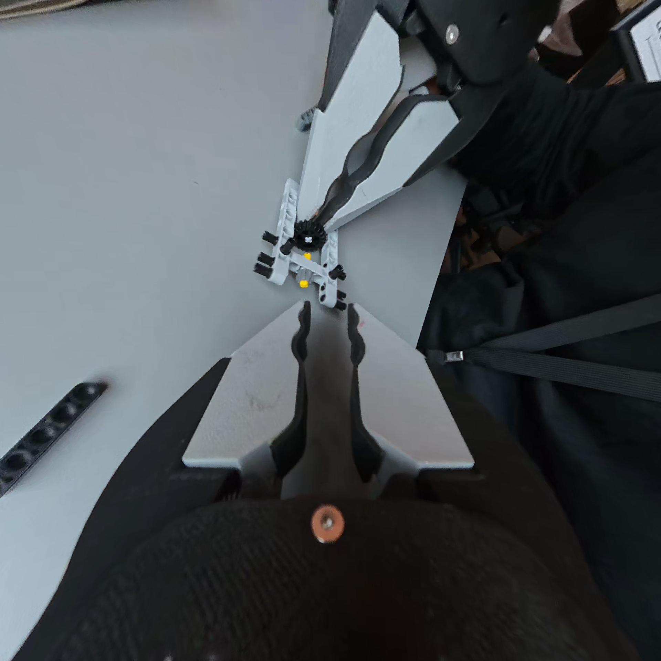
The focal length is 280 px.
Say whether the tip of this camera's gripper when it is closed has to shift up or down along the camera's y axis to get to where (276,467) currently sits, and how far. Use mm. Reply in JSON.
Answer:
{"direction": "down", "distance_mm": 50}

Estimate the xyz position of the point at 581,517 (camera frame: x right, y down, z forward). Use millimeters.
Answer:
(142, 106, 157)

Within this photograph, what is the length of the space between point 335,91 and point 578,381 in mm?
218

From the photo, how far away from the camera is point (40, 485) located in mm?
91

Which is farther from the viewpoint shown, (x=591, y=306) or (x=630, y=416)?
(x=591, y=306)

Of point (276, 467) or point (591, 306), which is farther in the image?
point (591, 306)

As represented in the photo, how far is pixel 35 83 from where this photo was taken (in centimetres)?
12.0

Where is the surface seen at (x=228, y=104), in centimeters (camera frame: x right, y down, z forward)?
(-6.6, -14.6, 17.9)

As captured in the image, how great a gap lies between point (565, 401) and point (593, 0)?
2833 mm

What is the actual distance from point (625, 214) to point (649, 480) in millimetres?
194

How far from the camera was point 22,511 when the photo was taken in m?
0.09

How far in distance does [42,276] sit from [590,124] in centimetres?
46.9

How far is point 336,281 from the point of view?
174 mm

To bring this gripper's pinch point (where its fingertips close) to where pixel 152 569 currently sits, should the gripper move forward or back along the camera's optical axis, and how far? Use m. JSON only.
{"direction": "back", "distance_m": 0.108}

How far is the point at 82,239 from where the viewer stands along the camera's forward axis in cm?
11.6

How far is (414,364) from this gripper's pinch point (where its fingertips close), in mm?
72

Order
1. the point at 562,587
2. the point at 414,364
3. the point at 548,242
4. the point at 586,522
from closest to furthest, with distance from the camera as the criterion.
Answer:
1. the point at 562,587
2. the point at 414,364
3. the point at 586,522
4. the point at 548,242

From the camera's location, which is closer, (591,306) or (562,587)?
(562,587)

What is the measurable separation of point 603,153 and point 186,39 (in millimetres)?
385

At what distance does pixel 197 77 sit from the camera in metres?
0.17

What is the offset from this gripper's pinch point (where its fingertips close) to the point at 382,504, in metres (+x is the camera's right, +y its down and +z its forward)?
(0.010, 0.048, -0.100)

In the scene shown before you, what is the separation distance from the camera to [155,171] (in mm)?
140

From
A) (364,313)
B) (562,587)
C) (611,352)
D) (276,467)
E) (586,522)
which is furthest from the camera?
(611,352)

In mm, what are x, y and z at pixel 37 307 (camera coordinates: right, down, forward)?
(-108, -9, 102)

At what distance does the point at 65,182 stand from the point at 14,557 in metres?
0.14

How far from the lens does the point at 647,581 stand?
13.4 centimetres

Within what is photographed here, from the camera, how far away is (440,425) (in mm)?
72
